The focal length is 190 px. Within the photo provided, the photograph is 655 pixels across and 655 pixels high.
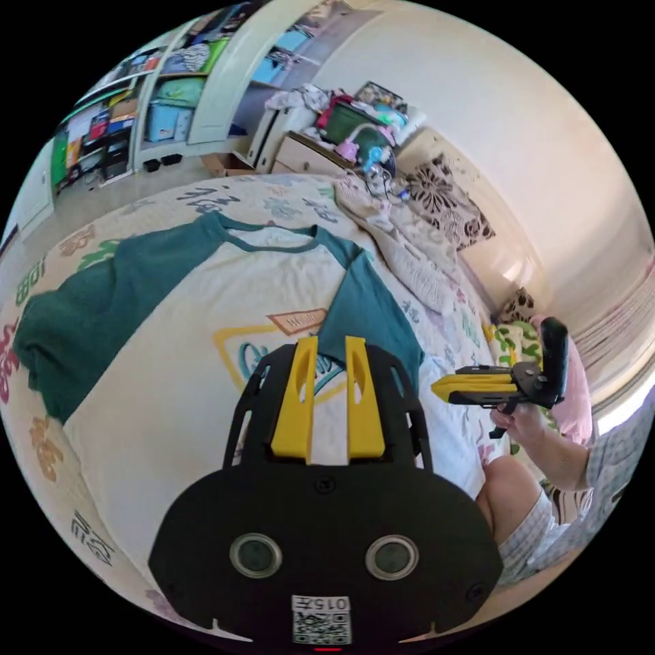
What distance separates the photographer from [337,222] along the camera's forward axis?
44.7 centimetres

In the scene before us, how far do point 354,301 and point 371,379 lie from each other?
0.797ft

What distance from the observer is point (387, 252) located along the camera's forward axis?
0.456 m

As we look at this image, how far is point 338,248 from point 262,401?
349 mm

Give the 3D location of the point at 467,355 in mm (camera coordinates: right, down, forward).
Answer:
(445, 68, 522)

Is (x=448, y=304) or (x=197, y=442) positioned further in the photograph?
(x=448, y=304)

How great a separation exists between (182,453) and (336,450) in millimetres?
156

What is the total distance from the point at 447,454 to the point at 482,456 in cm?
21.1

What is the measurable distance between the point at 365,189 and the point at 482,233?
2.698ft

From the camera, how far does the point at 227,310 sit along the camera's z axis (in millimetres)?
201

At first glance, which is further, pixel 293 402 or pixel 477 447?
pixel 477 447

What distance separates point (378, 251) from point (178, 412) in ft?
1.731

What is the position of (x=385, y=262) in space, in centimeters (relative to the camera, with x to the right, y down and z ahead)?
(15.0, -19.1, 47.9)

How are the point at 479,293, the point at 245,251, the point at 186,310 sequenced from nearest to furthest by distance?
the point at 186,310 < the point at 245,251 < the point at 479,293

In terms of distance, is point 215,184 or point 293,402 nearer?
point 293,402

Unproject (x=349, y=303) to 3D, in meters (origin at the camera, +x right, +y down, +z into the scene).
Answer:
(0.033, -0.050, 0.310)

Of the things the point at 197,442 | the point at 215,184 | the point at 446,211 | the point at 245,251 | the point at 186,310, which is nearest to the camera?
the point at 197,442

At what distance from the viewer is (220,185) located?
0.993ft

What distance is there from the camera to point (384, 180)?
811 mm

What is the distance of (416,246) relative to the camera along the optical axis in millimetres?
747

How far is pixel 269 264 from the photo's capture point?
26.4 cm

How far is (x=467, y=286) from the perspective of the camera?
3.152 feet

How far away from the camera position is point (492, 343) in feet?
2.381
